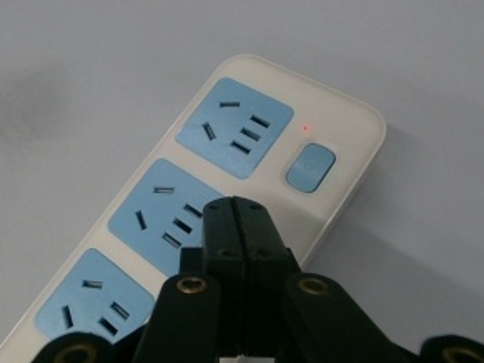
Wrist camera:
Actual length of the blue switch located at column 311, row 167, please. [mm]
18

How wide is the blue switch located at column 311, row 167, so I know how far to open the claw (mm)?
11

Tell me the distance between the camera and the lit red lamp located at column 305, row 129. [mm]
130

